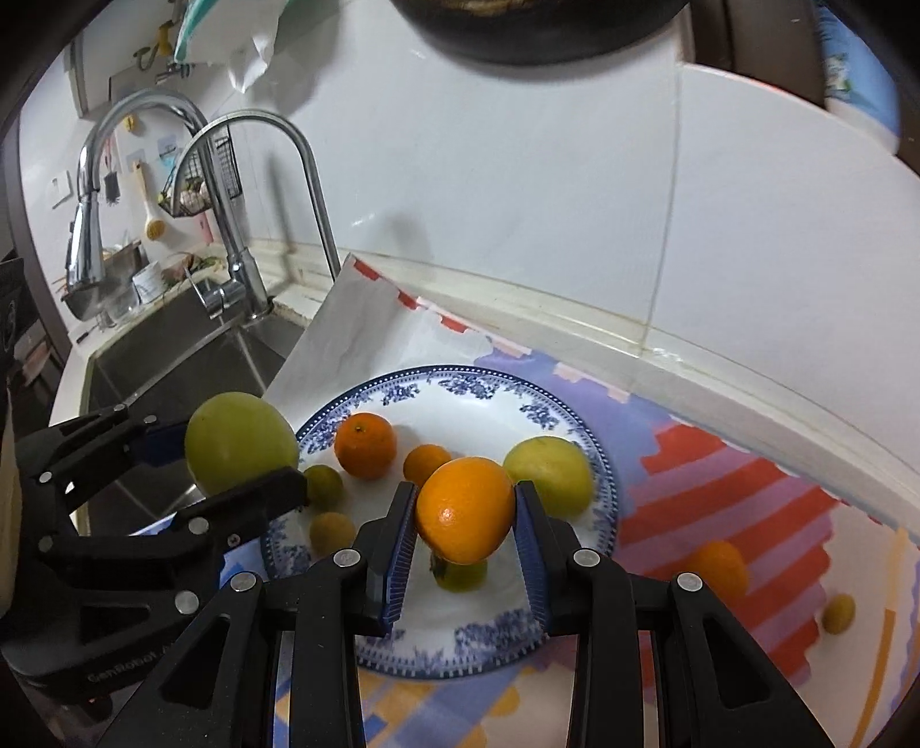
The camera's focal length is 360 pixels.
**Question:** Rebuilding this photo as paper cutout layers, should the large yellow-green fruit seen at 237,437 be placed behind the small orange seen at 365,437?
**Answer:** No

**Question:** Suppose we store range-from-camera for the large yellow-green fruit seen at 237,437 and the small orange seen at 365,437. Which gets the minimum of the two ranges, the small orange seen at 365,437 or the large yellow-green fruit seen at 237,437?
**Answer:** The large yellow-green fruit

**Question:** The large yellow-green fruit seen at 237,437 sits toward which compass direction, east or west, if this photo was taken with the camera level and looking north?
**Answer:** West

